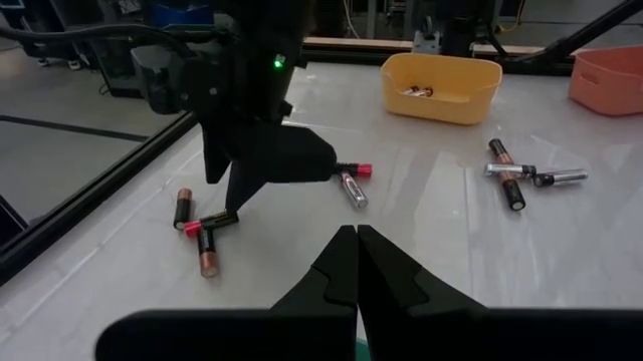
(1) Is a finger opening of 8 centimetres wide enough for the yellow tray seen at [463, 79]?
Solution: nope
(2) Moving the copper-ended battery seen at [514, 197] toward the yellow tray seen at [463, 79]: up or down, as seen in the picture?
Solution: up
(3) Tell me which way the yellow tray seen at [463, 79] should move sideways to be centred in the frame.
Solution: left
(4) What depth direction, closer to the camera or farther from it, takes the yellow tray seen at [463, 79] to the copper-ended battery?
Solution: closer
